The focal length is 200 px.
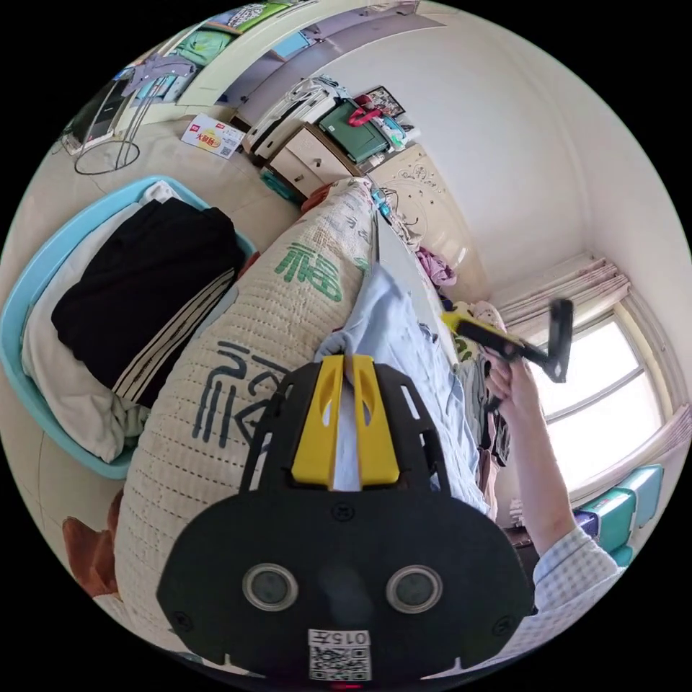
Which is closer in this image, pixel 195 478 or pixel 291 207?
pixel 195 478

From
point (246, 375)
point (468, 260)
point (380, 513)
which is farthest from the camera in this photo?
point (468, 260)

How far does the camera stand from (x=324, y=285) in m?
0.271

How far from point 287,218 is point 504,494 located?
2.836 metres

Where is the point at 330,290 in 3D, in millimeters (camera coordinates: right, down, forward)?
(-27, -85, 276)

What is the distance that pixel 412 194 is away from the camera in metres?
1.550

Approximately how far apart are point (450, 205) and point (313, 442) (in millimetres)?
2392

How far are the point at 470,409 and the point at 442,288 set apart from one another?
5.712 ft

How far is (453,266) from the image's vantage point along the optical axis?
206.9 centimetres

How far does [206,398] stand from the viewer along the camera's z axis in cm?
11.7

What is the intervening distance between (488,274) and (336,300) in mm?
2709

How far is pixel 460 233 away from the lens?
5.876 ft

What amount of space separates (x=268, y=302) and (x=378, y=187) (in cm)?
165.4

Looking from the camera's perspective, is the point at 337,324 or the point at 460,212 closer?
the point at 337,324

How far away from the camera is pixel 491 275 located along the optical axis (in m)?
2.113

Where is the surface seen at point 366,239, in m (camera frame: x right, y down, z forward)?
(0.055, -0.360, 0.595)

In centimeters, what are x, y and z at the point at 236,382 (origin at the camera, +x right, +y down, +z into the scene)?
(-8.3, 2.3, 13.5)

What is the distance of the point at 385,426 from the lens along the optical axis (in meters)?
0.078

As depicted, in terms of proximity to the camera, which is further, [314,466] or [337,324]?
[337,324]

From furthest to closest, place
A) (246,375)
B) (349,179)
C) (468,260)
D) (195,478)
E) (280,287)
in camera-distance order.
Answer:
(468,260)
(349,179)
(280,287)
(246,375)
(195,478)

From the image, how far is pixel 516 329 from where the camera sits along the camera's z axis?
1.853m

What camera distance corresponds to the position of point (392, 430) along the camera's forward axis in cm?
7.6

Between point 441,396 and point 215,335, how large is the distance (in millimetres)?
476
